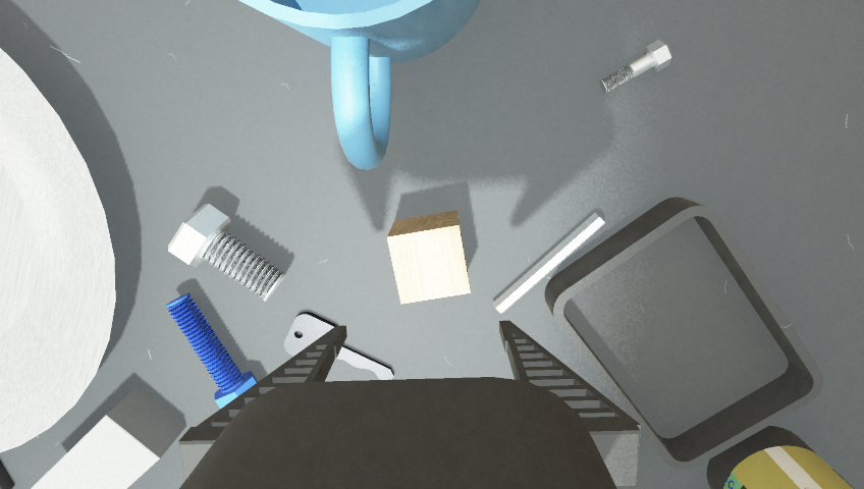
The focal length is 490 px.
Q: Shift the hand to face the bolt at pixel <223, 251>: how much over and up or down in centimeters? Reply in plain English.
A: 8.6 cm left and 1.8 cm up in the tool frame.
Q: Determine which is closer to the fingertips between the bolt at pixel <210, 350> and the driver bit. Reply in plain English.
A: The driver bit is nearest.
Q: how far ahead of the gripper tips is the bolt at pixel <650, 59> along its axis
Answer in centimeters. Reply in plain English.
A: 4.3 cm from the fingertips.
Q: What's the planar correction from the current tool axis to the bolt at pixel <650, 59> in centimeters? Reply in plain English.
A: 8.7 cm right and 9.5 cm up should do it.
Q: Which horizontal and vertical shift centers the end effector on the spot at <763, 91> in centimeters? Reply in plain English.
A: It needs 13.7 cm right and 8.3 cm up.
Q: Is the robot's tool lined up with the key, allowing 2.5 cm of error? Reply YES or NO.
A: NO
